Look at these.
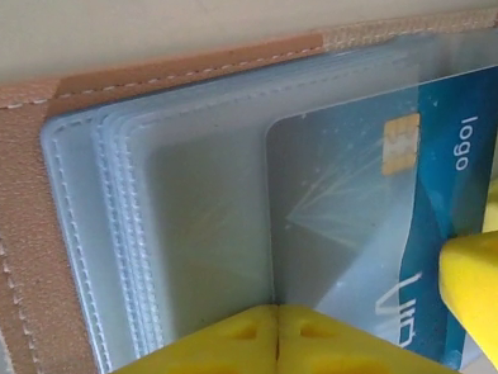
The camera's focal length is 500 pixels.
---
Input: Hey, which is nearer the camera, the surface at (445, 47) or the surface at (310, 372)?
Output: For the surface at (445, 47) versus the surface at (310, 372), closer to the camera is the surface at (310, 372).
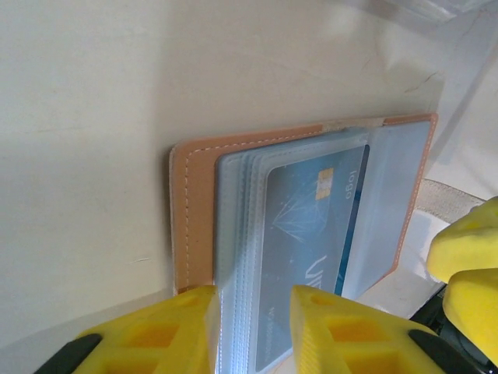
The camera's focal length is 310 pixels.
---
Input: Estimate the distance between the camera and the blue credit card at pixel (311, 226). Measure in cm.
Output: The camera's distance to the blue credit card at pixel (311, 226) comes out to 10.9 cm.
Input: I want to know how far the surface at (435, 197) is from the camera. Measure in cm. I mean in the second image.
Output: The surface at (435, 197) is at a depth of 21.6 cm.
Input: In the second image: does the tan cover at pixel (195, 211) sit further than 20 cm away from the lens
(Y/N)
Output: N.
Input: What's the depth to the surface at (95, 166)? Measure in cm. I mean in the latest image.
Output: The camera sees the surface at (95, 166) at a depth of 6.9 cm.
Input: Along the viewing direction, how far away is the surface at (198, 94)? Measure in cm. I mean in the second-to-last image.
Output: From where the picture was taken, the surface at (198, 94) is about 7.3 cm away.
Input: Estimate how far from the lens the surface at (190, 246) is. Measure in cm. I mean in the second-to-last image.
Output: The surface at (190, 246) sits 7.9 cm from the camera.
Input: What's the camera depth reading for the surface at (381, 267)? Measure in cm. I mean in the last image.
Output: From the look of it, the surface at (381, 267) is 18.0 cm from the camera.
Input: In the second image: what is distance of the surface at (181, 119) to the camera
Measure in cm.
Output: Seen from the camera, the surface at (181, 119) lies at a depth of 7.9 cm.
